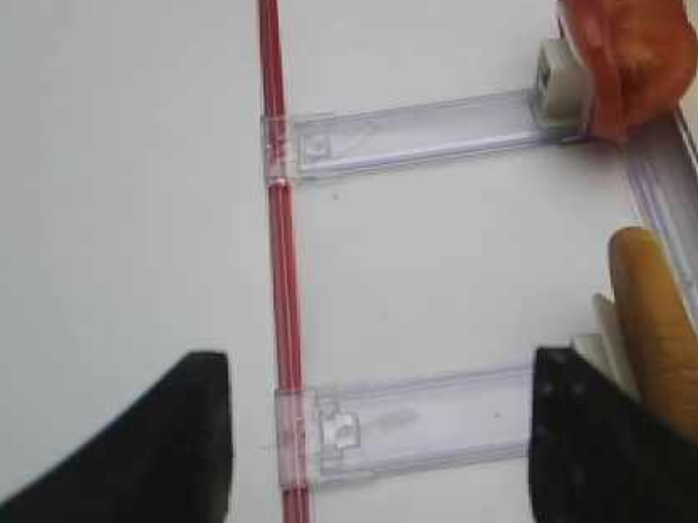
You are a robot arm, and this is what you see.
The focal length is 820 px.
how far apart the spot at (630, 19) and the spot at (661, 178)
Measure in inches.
~3 inches
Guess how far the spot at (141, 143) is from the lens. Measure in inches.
~15 inches
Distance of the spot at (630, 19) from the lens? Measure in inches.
~13 inches
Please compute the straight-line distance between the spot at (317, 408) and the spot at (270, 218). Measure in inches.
~4 inches
